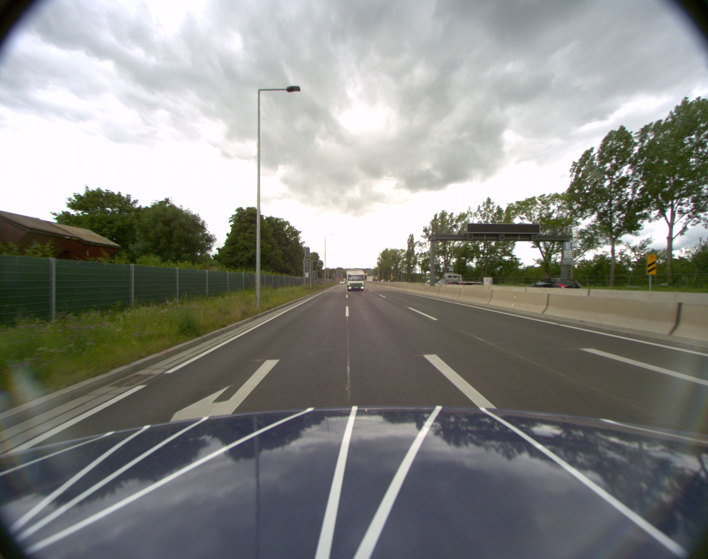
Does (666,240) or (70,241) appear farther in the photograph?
(666,240)

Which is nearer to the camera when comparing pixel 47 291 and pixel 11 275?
pixel 11 275

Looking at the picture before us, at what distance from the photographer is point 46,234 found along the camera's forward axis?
917 centimetres

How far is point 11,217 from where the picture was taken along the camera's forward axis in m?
9.20

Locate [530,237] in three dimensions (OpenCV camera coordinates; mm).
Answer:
(17887, -4584, 25385)

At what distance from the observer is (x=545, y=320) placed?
880 centimetres

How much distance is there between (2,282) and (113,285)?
276 cm

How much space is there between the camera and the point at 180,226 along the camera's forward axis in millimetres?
22014

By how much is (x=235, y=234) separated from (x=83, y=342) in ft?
123

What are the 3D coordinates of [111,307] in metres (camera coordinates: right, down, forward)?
(-8.54, 0.88, 8.69)

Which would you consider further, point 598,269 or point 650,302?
point 598,269

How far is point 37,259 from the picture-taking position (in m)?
7.63

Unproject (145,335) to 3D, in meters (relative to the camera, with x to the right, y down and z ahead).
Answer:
(-5.64, 1.43, 6.70)

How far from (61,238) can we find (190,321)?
26.9 feet

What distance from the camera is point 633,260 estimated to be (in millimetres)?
30031

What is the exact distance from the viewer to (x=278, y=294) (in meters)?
20.8

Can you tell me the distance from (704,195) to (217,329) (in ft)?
131

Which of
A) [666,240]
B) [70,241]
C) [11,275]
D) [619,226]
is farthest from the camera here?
[619,226]

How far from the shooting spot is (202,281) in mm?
14067

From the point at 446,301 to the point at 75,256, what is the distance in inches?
758

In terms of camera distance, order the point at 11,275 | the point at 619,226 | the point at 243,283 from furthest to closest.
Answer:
the point at 619,226, the point at 243,283, the point at 11,275

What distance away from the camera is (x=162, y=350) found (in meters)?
5.68

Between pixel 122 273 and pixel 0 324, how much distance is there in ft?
11.2
